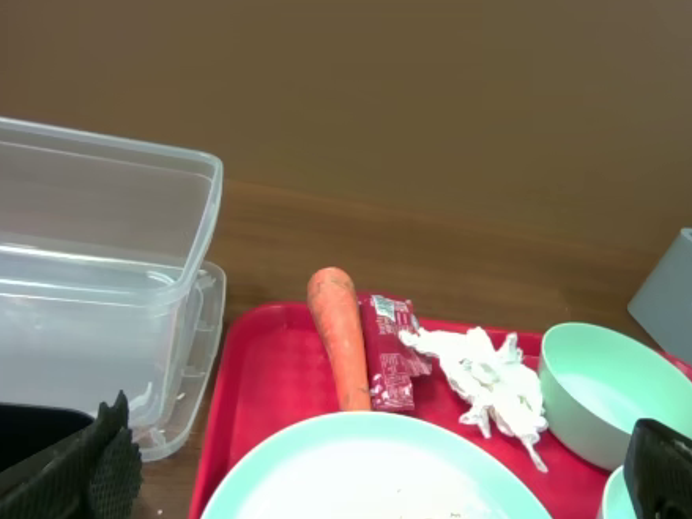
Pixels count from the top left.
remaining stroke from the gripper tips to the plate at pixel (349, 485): 0.126m
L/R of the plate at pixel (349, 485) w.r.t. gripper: left
